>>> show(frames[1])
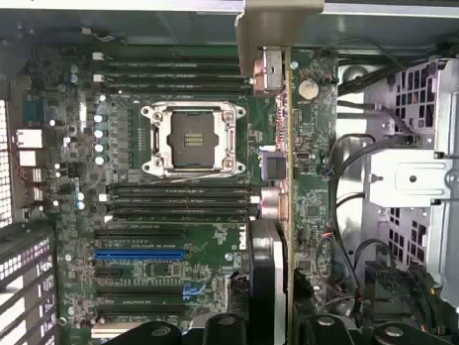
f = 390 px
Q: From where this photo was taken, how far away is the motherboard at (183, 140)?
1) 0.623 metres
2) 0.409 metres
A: 2)
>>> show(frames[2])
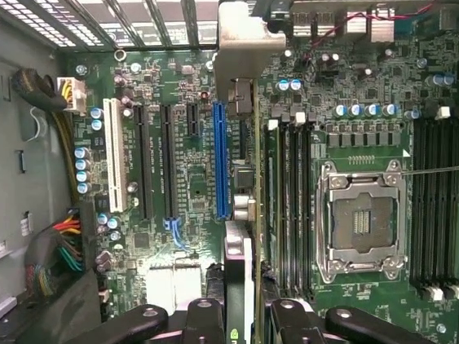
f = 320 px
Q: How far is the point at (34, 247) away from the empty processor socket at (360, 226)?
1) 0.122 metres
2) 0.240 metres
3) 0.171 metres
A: 2)
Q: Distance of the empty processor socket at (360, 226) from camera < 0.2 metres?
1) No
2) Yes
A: 1)
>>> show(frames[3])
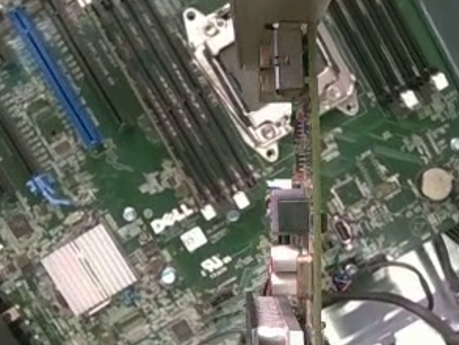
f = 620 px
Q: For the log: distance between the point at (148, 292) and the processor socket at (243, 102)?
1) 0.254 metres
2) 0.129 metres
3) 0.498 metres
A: 2)
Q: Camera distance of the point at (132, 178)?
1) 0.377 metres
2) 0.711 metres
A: 1)
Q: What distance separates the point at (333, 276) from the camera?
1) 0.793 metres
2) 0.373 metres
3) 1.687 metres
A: 2)
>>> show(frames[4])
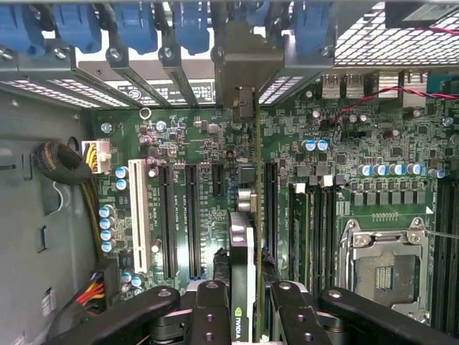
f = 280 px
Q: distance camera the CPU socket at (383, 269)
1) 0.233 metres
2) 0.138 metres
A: 1)
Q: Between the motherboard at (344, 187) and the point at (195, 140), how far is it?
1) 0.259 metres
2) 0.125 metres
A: 2)
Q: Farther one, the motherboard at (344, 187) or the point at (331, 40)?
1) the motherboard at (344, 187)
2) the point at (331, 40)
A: 1)
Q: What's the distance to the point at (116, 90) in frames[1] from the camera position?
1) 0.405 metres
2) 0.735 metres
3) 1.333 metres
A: 1)
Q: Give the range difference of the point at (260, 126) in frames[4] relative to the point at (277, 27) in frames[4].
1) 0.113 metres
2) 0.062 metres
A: 1)
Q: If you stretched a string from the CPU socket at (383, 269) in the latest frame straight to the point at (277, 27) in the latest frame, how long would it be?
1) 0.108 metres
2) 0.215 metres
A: 2)
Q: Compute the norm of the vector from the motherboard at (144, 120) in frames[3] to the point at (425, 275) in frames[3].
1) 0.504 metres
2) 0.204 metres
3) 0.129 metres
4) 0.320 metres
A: 2)
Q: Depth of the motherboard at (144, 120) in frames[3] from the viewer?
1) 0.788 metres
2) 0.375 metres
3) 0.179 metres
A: 2)
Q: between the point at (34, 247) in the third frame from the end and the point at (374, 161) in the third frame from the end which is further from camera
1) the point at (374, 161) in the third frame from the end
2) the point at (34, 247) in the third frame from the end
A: 1)
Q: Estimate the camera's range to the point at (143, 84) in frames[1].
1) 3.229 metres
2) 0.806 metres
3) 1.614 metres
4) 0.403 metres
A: 4)
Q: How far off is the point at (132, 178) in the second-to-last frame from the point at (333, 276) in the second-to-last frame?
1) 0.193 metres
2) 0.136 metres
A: 2)
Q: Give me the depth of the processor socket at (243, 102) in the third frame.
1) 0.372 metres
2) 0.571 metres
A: 1)
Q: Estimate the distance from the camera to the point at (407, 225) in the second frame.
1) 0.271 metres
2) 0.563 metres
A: 1)
